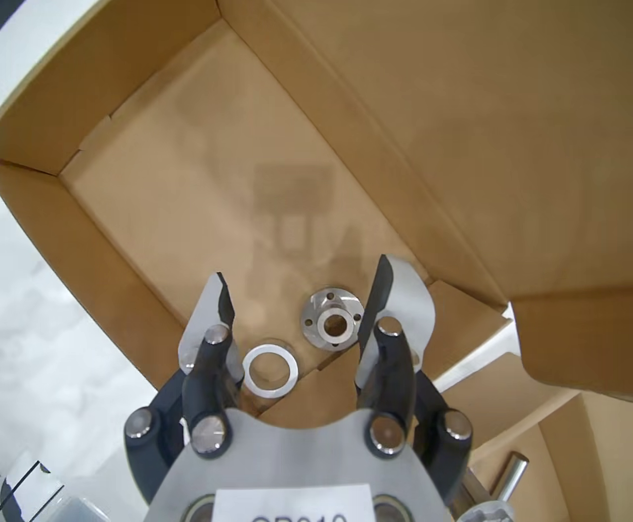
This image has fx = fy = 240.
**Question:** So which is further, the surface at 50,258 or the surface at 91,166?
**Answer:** The surface at 91,166.

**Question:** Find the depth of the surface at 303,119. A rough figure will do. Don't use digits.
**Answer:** Two hundred ten millimetres.

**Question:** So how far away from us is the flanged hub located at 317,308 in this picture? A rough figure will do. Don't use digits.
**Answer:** Two hundred seventeen millimetres.

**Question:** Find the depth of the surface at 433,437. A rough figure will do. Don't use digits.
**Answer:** Sixty-eight millimetres.

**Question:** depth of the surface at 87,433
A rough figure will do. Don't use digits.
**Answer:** Two hundred twenty-two millimetres.

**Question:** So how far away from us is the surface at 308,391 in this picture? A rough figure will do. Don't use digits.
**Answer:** Two hundred seven millimetres.

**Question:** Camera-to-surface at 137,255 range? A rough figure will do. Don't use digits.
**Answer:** Two hundred sixteen millimetres.

